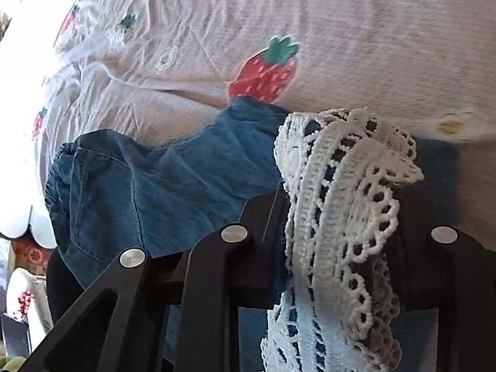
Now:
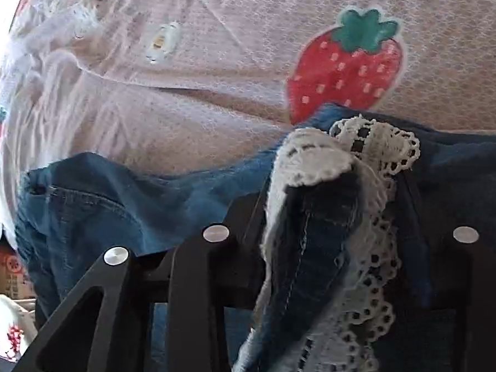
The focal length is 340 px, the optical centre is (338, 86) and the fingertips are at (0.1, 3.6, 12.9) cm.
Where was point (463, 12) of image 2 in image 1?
[341, 36]
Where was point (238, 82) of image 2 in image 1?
[205, 85]
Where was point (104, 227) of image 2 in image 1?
[110, 177]
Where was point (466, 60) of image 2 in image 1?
[335, 69]
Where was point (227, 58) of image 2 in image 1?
[201, 70]
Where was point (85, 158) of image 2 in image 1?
[105, 132]
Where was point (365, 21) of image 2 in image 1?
[282, 45]
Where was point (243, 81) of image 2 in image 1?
[207, 84]
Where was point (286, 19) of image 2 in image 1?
[238, 44]
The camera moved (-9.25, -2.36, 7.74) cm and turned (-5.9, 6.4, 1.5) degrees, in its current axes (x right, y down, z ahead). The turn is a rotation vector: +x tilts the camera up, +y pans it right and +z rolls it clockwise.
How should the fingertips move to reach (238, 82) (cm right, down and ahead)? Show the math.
Match in image 1: (205, 85)
Lens distortion: too large to triangulate
Depth by eye: about 19.6 cm
Right of the camera: about -6.0 cm
Down from the camera: about -0.2 cm
Offset = (right, down, depth) - fingertips = (-6.0, -0.2, 19.6) - (0.1, 3.6, 12.9) = (-6.1, -3.8, 6.7) cm
Would the fingertips close on that exact spot? no
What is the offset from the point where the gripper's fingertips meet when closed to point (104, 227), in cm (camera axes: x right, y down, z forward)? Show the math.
Match in image 1: (110, 177)
Lens distortion: too large to triangulate
Depth by eye: about 15.8 cm
Right of the camera: about -14.3 cm
Down from the camera: about 8.7 cm
Offset = (right, down, depth) - fingertips = (-14.3, 8.7, 15.8) - (0.1, 3.6, 12.9) = (-14.4, 5.1, 2.9) cm
Would the fingertips close on that exact spot? no
